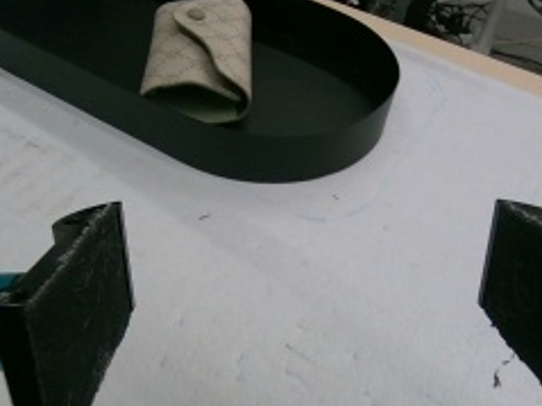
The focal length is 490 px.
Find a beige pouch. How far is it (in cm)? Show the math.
Location: (198, 57)
Edges: (148, 60), (250, 60)
Size in the image = 250 - 148 = 102 px
Actual size ≈ 5.7 cm
Distance from the camera = focal length × actual size / size in the image = 490 × 5.7 / 102 = 27.4 cm
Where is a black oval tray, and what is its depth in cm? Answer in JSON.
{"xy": [64, 35], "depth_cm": 32.7}
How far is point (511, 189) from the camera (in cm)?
26.7
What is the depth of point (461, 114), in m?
0.311
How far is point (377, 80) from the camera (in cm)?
30.3
